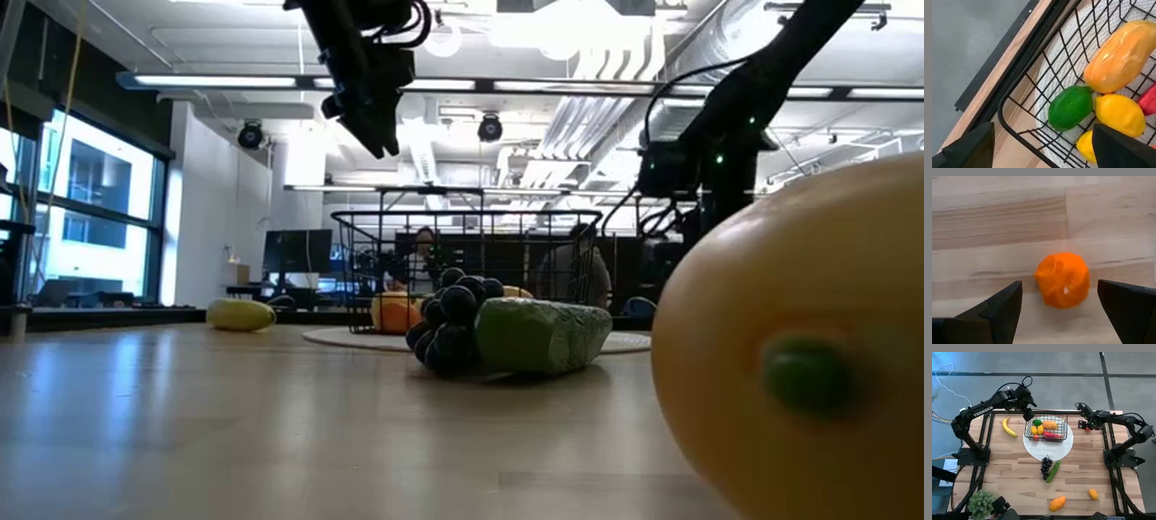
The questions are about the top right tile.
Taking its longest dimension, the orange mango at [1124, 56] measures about 11.4 centimeters.
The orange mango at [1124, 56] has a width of 5.9 centimeters.
